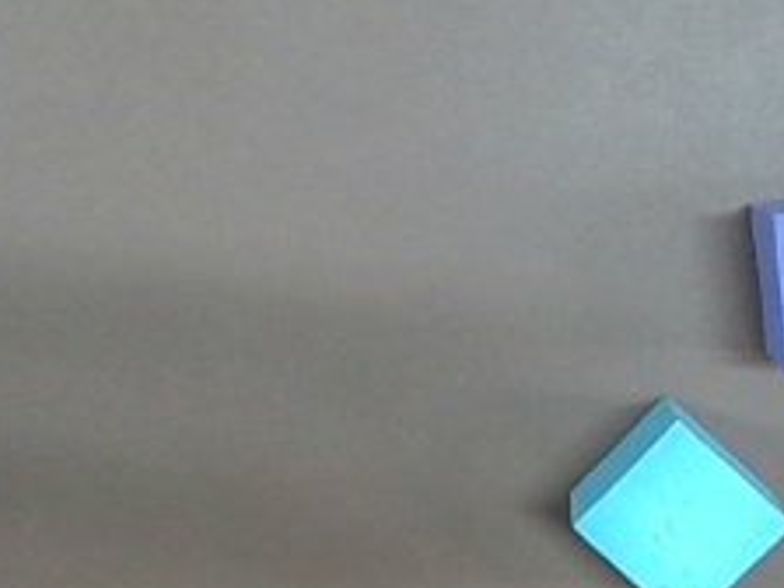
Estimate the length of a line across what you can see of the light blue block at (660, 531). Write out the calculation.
Real size: about 6.2 cm
Edge pixels: (620, 573), (732, 457)
Size in the image = sqrt((732 - 620)^2 + (573 - 457)^2) = 161 px
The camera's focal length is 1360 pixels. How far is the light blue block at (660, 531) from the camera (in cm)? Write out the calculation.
Depth = focal length * real size / size in the image = 1360 * 6.2 / 161 = 52.4 cm
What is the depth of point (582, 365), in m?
0.566
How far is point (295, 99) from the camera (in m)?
0.554
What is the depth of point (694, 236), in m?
0.553
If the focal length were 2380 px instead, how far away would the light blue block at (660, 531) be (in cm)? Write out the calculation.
Depth = focal length * real size / size in the image = 2380 * 6.2 / 161 = 91.7 cm
